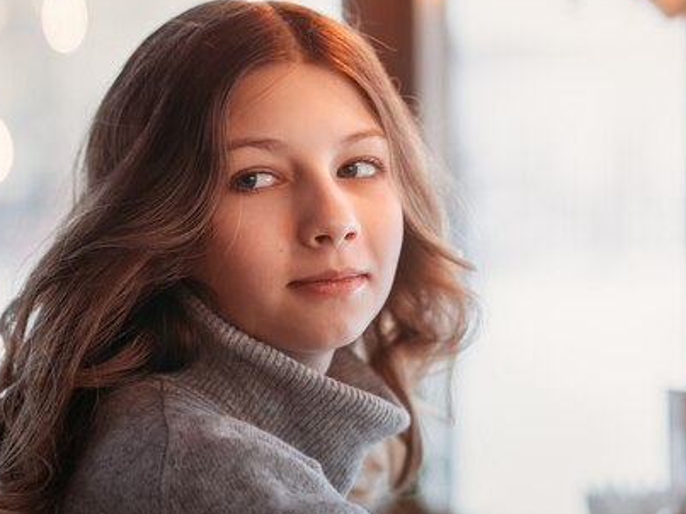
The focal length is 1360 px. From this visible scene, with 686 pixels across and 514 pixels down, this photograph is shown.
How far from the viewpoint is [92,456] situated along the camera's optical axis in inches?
29.1

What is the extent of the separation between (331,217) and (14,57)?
170cm

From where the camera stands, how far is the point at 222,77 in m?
0.79

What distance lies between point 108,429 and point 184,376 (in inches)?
2.2

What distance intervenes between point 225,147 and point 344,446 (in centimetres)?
19

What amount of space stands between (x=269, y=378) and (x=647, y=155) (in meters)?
1.72

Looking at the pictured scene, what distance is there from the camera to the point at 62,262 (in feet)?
2.75

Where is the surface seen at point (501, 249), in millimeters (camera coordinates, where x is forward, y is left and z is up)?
(2738, -318, 16)

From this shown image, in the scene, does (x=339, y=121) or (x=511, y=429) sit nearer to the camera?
(x=339, y=121)

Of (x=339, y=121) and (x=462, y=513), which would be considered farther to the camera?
(x=462, y=513)

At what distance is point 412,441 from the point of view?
1.12 m

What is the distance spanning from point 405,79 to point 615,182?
0.65 metres

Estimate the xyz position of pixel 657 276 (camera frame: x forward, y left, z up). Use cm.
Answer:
(238, -55, -3)

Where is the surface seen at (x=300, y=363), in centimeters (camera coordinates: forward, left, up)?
(79, 2, -6)

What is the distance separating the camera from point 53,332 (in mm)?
806

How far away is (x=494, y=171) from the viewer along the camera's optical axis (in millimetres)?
2770

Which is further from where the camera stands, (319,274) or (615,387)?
(615,387)

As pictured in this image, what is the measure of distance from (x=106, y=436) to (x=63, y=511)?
53 mm

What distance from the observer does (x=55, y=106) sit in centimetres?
237

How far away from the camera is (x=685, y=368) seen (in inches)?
92.3

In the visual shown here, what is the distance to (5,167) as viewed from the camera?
233 centimetres

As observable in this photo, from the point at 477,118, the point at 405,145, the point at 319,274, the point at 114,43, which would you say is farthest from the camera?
the point at 477,118

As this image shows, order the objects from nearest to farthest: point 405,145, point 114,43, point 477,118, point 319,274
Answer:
point 319,274, point 405,145, point 114,43, point 477,118
